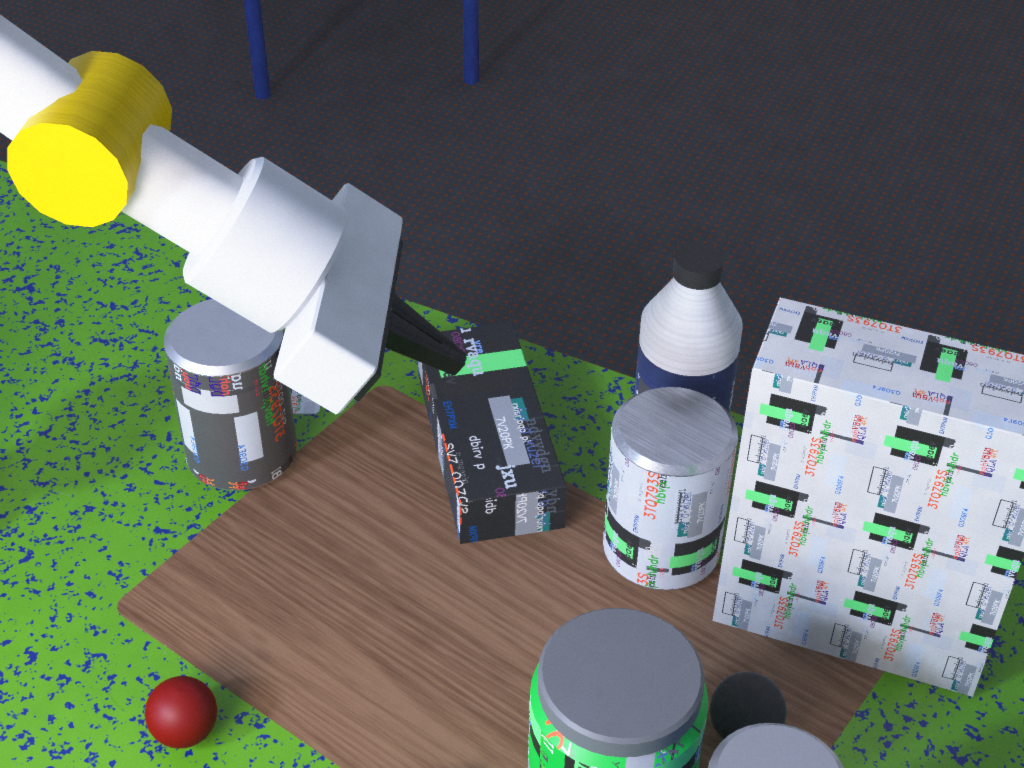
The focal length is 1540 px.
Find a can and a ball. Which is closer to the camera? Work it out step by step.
Can: pixel (229, 397), depth ≈ 94.8 cm
Ball: pixel (181, 712), depth ≈ 84.0 cm
Depths: 84.0 < 94.8
Closer: ball
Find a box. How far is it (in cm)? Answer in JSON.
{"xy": [877, 495], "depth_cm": 81.8}
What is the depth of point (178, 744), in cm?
84.6
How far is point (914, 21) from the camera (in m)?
2.997
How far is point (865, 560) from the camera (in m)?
0.853
